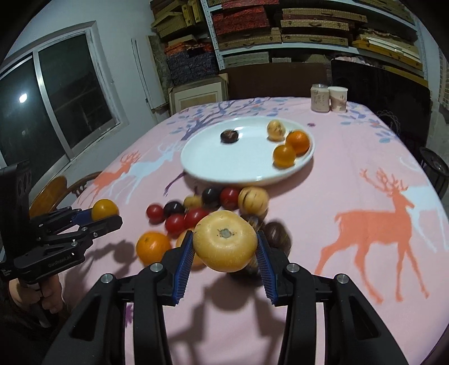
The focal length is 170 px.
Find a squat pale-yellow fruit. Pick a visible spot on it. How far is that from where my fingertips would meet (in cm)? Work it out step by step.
Where the fingertips would meet: at (227, 239), depth ≈ 12.9 cm
Squat pale-yellow fruit: at (225, 242), depth ≈ 10.4 cm
Forward = object depth - fingertip depth = 10.4 - 12.9 = -2.5 cm
Right of the fingertips ≈ -0.1 cm
Down from the fingertips ≈ -0.5 cm
Straight-line distance = √(forward² + right² + down²) = √((-2.5)² + (-0.1)² + (-0.5)²) = 2.6 cm
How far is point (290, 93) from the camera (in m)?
1.155
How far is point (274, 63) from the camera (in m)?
1.046
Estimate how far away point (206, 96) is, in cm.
138.8
